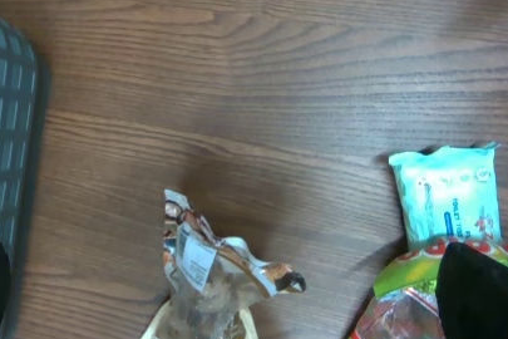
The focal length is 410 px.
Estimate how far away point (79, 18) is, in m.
0.428
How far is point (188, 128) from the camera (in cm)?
40.1
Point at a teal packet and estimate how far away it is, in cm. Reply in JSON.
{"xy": [445, 178], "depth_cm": 32.4}
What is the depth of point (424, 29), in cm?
36.7
